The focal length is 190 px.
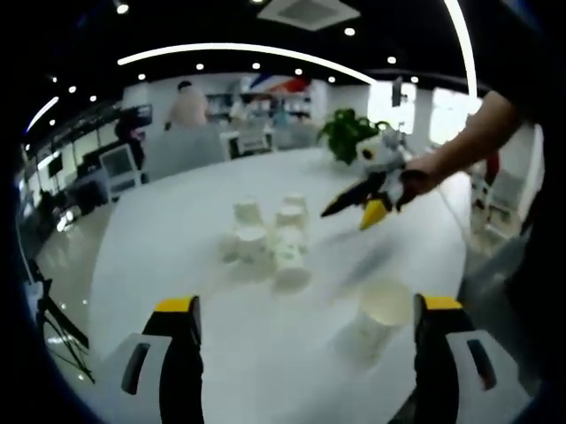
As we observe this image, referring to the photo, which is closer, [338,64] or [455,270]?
[455,270]

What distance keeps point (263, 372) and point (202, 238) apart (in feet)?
1.085

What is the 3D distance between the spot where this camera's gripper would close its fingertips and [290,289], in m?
0.186

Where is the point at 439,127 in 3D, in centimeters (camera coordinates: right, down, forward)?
(374.2, -247.1, 371.5)

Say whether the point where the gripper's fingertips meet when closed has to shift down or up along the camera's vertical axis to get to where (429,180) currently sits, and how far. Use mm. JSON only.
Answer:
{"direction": "up", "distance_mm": 122}

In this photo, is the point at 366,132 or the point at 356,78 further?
the point at 356,78

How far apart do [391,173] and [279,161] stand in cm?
83.4

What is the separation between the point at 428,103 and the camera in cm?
368.6

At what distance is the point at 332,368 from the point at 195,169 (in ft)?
3.653

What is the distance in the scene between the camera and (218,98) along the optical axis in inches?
151.17

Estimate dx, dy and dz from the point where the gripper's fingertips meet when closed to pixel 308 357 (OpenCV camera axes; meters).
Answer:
(0.009, 0.130, 0.070)

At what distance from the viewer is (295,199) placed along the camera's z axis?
16.08 inches

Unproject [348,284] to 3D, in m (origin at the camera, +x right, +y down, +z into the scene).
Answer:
(0.079, 0.116, 0.305)

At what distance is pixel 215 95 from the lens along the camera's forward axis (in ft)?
12.313

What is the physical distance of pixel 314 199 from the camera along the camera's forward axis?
0.600 m

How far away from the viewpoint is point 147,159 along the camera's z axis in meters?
0.760

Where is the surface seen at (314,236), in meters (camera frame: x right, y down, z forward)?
(0.025, 0.042, 0.426)

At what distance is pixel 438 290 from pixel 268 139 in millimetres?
3029

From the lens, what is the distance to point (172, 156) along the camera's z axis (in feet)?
2.805

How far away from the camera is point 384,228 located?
460 mm

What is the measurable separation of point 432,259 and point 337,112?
0.760 m

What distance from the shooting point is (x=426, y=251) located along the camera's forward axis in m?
0.376

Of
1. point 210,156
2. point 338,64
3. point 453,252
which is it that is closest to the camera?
point 453,252

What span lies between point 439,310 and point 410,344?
0.203m

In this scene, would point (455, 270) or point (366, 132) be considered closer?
point (455, 270)

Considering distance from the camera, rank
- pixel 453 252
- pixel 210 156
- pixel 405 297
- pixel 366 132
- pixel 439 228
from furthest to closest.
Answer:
1. pixel 210 156
2. pixel 366 132
3. pixel 439 228
4. pixel 453 252
5. pixel 405 297

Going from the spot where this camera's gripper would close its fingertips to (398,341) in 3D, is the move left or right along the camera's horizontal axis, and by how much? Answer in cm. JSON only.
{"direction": "right", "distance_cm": 14.0}
